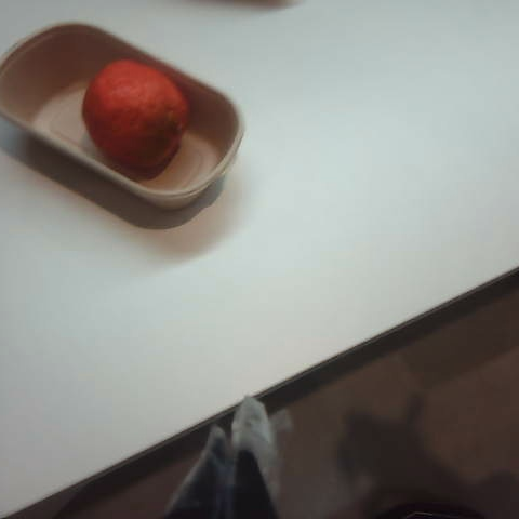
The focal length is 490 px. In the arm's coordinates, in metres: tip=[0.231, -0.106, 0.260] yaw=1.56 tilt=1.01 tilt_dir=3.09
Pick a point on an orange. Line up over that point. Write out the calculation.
Orange: at (134, 107)
Where the gripper would land: (226, 508)
Error right in the image: about -0.082 m
Error up in the image: about 0.245 m
Image right, in the arm's axes = (cos(yaw), sin(yaw)) = (cos(1.56), sin(1.56)) = (0.011, 1.000)
Image up, in the arm's axes = (-sin(yaw), cos(yaw)) = (-1.000, 0.011)
Move = error right * image right + error up * image up = -0.082 * (0.011, 1.000) + 0.245 * (-1.000, 0.011) = (-0.246, -0.079) m
Target = tip + move = (0.231, -0.106) + (-0.246, -0.079) = (-0.015, -0.185) m
Length of the move = sqrt((-0.246)^2 + (-0.079)^2) = 0.258 m
Lined up to begin with (within 0.02 m)? 0.258 >= 0.02, so no
